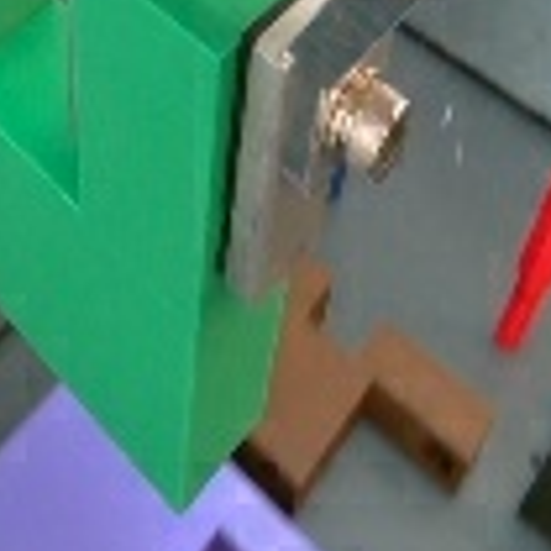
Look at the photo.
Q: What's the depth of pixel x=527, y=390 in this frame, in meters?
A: 0.516 meters
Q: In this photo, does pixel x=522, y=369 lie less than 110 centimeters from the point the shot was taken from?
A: yes
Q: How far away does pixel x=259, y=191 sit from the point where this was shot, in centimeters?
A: 13.2 centimeters
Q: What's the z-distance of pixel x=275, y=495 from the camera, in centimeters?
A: 44.6 centimeters
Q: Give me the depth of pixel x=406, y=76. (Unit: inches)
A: 25.7 inches
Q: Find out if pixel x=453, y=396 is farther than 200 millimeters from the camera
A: yes
